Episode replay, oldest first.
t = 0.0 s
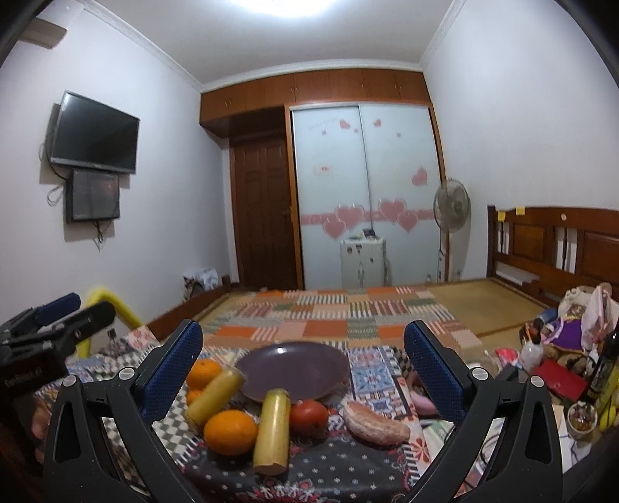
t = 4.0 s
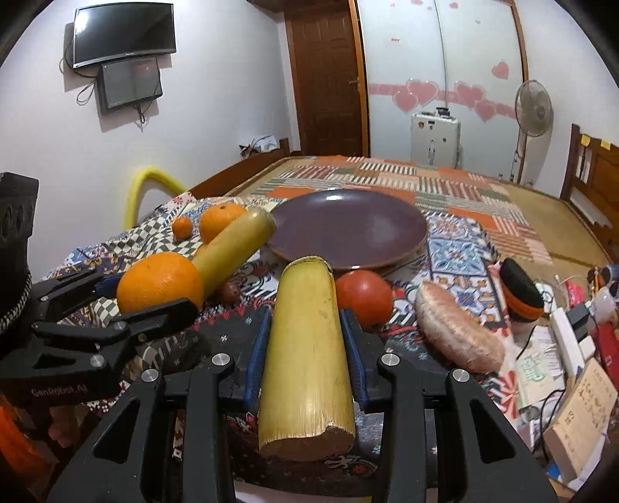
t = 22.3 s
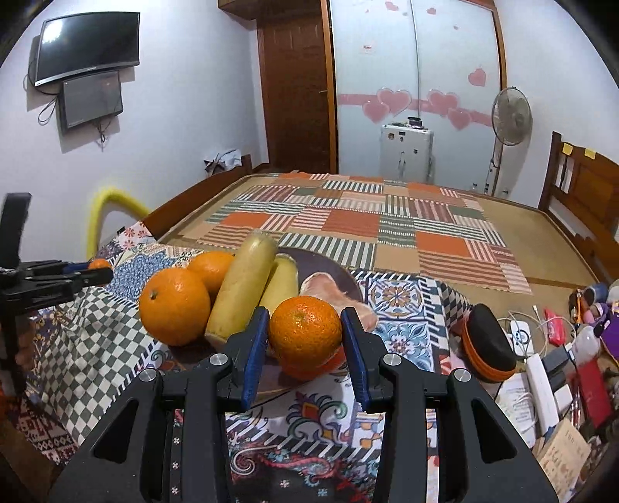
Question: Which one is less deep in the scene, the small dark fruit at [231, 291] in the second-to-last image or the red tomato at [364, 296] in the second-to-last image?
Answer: That would be the red tomato.

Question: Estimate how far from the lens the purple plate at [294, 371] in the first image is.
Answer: Roughly 0.38m from the viewpoint.

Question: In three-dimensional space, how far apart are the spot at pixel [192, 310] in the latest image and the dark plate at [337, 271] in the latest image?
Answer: Somewhere around 0.15m.

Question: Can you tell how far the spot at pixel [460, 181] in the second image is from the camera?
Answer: Its depth is about 0.93m.

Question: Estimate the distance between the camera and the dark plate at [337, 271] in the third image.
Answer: About 0.26m.

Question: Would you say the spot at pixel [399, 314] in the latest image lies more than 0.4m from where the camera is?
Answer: no

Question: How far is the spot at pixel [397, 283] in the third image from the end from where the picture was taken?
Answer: It's roughly 2.23m from the lens.

